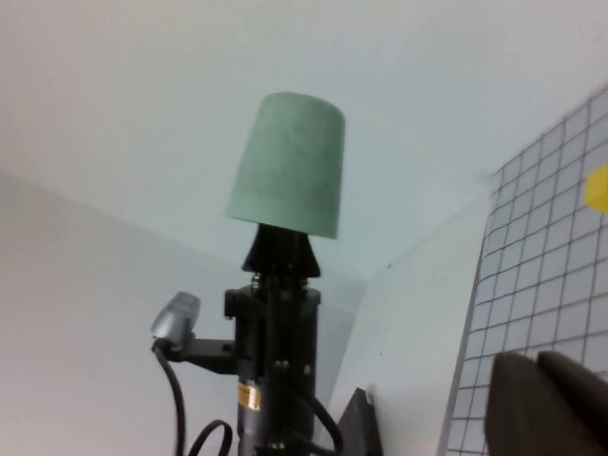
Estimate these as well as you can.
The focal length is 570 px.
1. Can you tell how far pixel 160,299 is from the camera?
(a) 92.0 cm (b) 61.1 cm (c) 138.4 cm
(c)
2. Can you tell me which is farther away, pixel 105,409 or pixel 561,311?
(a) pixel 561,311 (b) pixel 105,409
(b)
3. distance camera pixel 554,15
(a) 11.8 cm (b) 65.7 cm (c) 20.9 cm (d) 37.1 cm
(b)
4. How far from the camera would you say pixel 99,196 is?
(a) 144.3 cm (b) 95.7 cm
(a)
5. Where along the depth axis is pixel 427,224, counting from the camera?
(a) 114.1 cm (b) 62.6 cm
(a)
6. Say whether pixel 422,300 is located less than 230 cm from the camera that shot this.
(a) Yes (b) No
(a)
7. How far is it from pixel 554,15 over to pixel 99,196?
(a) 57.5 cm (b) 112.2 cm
(b)
